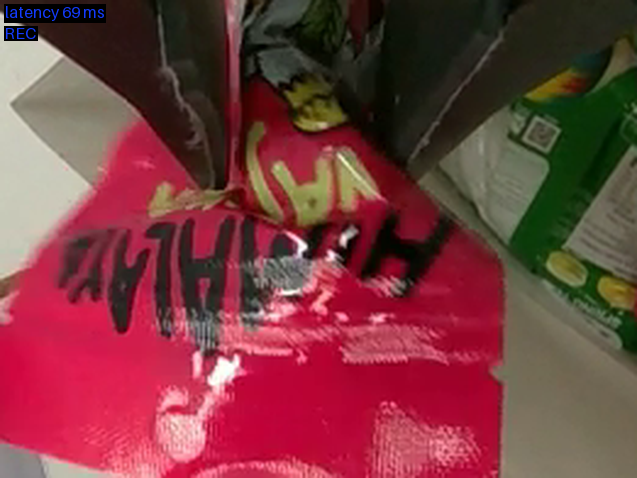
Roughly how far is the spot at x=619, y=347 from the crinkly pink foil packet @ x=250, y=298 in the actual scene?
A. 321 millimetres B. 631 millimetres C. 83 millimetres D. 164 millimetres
A
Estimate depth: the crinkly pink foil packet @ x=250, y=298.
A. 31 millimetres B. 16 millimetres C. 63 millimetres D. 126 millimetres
D
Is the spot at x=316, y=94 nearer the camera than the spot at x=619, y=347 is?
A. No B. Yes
B
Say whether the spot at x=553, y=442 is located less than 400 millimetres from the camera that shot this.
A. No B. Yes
B
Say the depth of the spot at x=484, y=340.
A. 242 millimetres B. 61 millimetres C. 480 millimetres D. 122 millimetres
D
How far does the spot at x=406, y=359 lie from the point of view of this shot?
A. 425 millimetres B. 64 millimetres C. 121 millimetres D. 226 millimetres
C
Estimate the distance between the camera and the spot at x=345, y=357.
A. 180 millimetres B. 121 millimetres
B
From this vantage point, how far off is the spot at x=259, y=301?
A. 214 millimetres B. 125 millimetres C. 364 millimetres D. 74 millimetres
B
